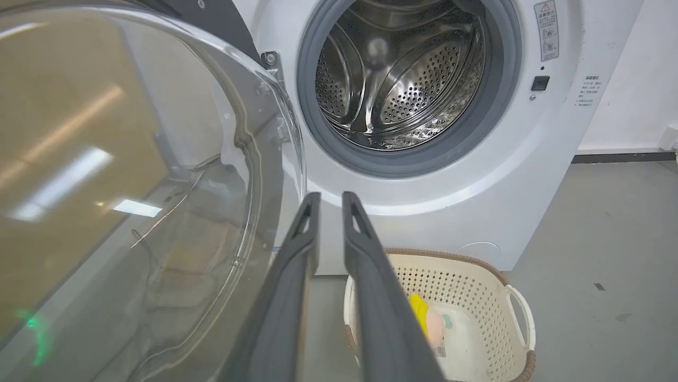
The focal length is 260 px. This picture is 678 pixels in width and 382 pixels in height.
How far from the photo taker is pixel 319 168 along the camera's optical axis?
0.488 metres

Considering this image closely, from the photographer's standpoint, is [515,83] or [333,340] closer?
[515,83]

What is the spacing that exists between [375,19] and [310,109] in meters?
0.409

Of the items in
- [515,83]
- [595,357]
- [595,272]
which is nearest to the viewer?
[515,83]

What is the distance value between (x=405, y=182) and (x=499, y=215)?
208mm

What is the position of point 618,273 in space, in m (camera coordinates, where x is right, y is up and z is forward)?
(0.721, -0.228, 0.623)

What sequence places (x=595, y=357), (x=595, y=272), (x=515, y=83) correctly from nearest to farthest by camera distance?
(x=515, y=83) < (x=595, y=357) < (x=595, y=272)

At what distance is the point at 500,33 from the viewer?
34.7 centimetres

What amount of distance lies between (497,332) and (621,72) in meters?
0.987

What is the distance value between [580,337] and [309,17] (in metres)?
0.798

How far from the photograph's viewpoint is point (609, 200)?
83.7 centimetres

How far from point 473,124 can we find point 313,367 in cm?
55.2

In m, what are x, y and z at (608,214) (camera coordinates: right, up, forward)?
(0.868, -0.095, 0.789)

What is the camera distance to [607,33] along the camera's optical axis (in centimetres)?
32.4

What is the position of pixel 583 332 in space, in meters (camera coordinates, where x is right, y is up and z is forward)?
(0.526, -0.316, 0.523)

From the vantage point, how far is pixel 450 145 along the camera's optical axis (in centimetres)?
46.0

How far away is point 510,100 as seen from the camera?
40.5 centimetres

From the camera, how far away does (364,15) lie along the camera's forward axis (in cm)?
64.9

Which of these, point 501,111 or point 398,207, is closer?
point 501,111

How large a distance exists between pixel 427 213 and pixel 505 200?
0.490 ft

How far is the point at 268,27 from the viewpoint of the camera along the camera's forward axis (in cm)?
35.5

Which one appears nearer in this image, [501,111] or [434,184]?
[501,111]

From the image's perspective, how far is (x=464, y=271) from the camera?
535 mm
